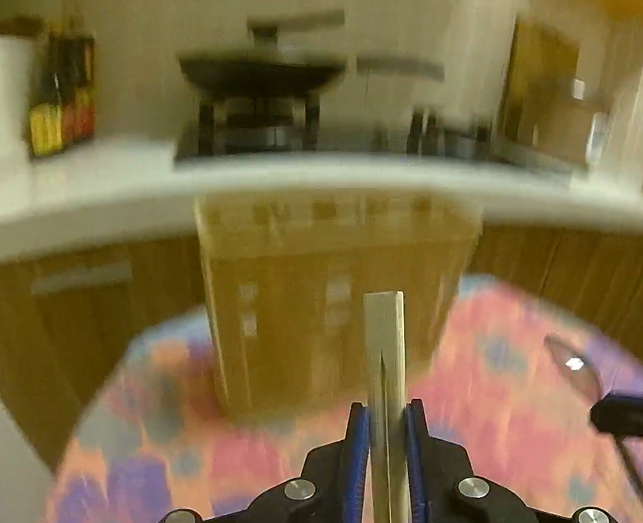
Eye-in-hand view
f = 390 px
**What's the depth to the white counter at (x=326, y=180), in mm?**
440 mm

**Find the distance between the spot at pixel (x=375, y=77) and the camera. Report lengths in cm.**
98 cm

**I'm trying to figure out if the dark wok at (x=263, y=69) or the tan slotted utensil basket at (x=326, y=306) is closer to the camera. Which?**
The tan slotted utensil basket

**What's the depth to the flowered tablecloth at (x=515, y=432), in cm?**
26 cm

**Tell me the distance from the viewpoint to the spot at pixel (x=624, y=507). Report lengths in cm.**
18 cm

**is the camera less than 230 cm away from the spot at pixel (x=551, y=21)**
Yep

